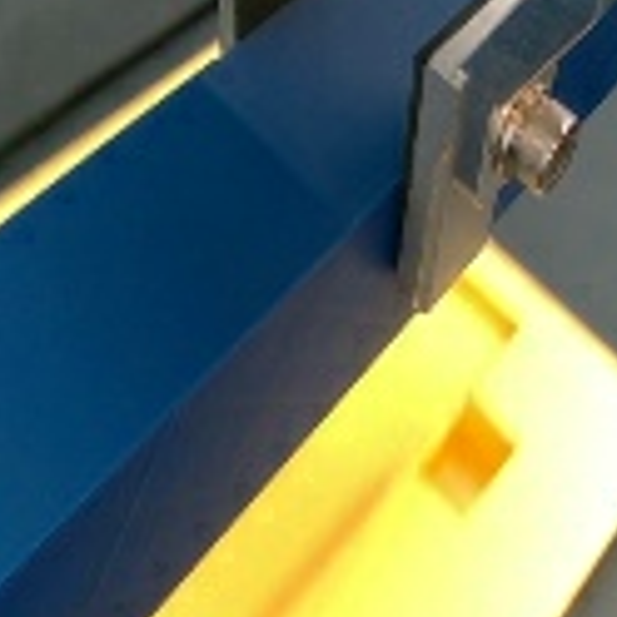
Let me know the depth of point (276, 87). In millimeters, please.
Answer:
approx. 146 mm
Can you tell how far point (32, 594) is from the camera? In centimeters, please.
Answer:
approx. 10.4 cm
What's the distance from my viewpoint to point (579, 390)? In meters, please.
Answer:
approx. 0.277 m
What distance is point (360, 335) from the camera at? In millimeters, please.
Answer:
approx. 152 mm
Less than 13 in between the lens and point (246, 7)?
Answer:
yep
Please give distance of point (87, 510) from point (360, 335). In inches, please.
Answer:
approx. 2.5 in
